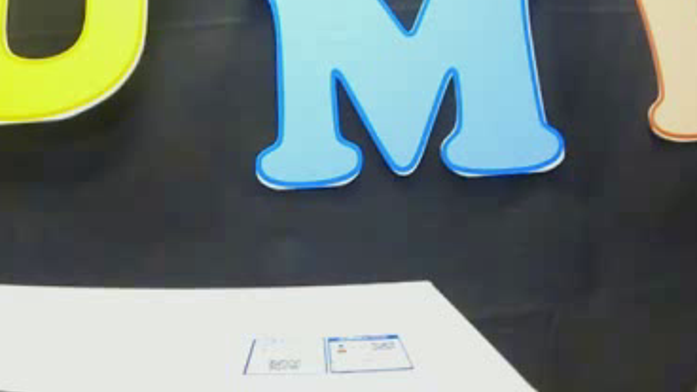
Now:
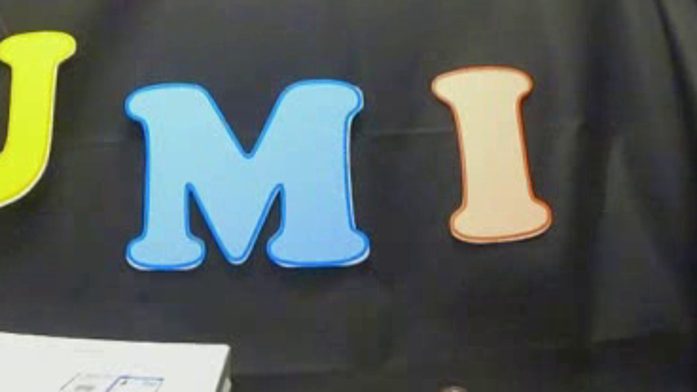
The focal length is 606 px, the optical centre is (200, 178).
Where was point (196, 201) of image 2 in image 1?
[346, 93]
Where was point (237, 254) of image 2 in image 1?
[404, 162]
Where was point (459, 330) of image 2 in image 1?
[664, 251]
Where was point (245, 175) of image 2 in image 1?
[407, 57]
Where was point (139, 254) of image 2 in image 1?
[272, 168]
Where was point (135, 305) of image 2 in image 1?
[268, 239]
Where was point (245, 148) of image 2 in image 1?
[404, 24]
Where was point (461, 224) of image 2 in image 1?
[660, 118]
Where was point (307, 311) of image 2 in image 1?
[492, 234]
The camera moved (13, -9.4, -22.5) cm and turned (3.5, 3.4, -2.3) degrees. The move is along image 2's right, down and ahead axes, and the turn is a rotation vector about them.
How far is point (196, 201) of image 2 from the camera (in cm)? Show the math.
Same point in image 1: (346, 93)
Lens distortion: too large to triangulate
Depth ~ 87.8 cm
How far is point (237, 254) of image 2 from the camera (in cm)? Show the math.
Same point in image 1: (404, 162)
Lens distortion: too large to triangulate
Depth ~ 85.8 cm
